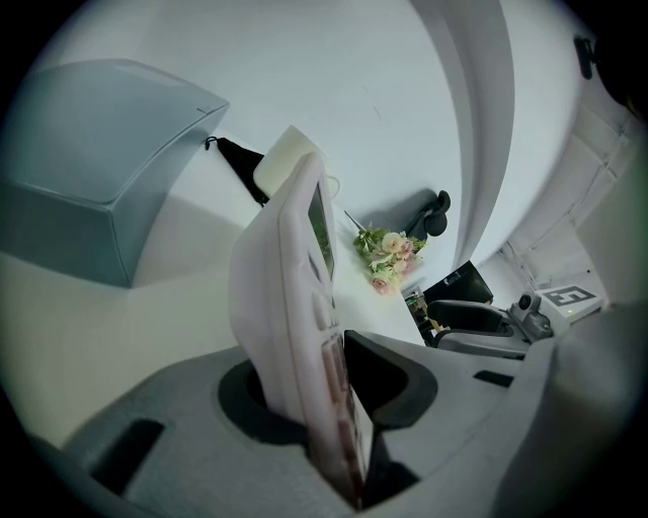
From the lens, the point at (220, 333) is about 8.0 centimeters away.
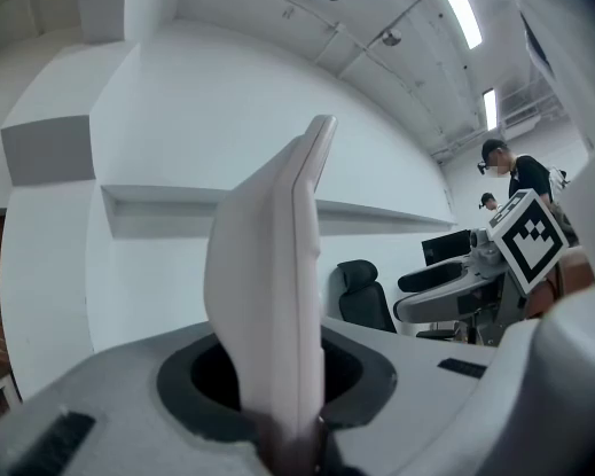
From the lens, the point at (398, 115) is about 228.9 centimeters away.
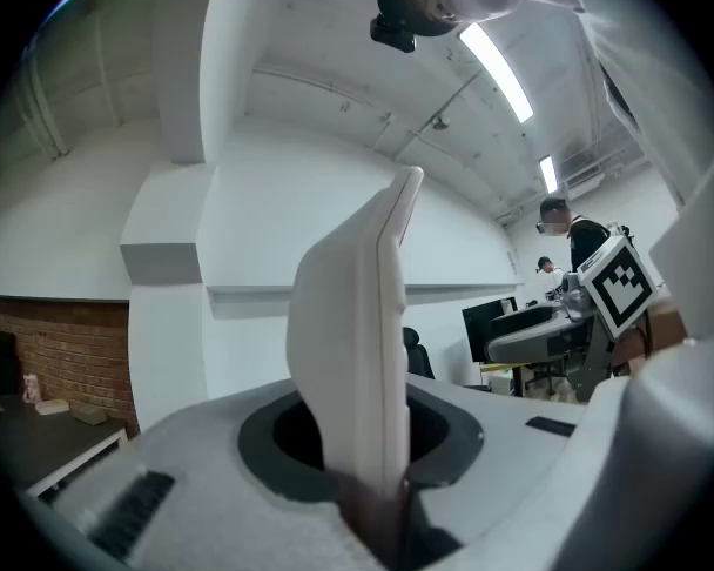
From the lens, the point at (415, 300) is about 157.4 centimeters away.
